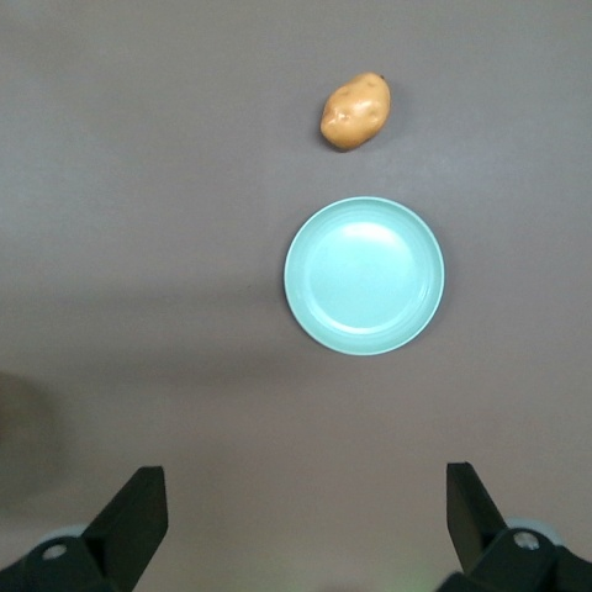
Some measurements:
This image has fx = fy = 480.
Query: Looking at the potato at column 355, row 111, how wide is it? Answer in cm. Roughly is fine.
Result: Roughly 9 cm
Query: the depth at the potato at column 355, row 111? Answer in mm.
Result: Roughly 528 mm
